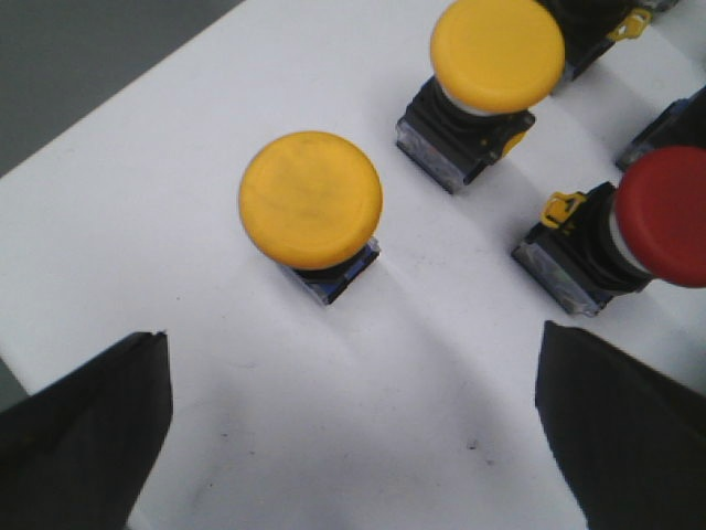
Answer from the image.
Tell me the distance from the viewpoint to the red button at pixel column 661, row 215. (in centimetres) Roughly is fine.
About 14 centimetres.
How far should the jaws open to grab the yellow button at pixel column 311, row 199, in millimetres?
About 37 millimetres.
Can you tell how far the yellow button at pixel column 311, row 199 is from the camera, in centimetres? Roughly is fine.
About 14 centimetres.
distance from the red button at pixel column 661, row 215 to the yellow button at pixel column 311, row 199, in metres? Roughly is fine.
About 0.09 metres.
